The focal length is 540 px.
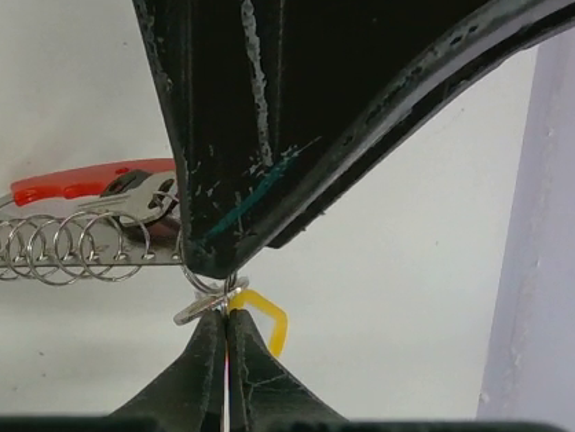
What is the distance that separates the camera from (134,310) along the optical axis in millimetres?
293

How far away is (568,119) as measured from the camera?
646 millimetres

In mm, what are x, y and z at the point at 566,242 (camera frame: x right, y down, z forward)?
(307, 31, 623)

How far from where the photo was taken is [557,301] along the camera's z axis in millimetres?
617

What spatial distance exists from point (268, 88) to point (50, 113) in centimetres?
19.1

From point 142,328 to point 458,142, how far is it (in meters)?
0.374

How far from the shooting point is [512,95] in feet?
2.043

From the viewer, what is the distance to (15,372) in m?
0.247

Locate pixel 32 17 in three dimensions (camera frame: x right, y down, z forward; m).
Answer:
(-0.119, -0.093, 0.247)

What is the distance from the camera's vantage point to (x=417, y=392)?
0.526 m

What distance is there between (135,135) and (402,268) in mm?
287

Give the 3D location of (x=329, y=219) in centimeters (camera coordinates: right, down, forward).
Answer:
(3.1, 0.3, 41.1)

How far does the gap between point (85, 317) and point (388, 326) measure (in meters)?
0.288

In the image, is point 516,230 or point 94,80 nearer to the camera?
point 94,80

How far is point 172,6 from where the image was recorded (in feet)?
0.342

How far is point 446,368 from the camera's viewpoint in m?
0.563

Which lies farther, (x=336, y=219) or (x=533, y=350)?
(x=533, y=350)

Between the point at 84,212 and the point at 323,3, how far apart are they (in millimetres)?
100

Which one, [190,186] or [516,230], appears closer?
[190,186]

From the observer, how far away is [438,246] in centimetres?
53.2

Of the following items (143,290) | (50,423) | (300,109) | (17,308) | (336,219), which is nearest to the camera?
(50,423)

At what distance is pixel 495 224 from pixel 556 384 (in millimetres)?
186

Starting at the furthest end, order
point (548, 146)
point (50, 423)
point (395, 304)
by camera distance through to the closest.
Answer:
point (548, 146) → point (395, 304) → point (50, 423)
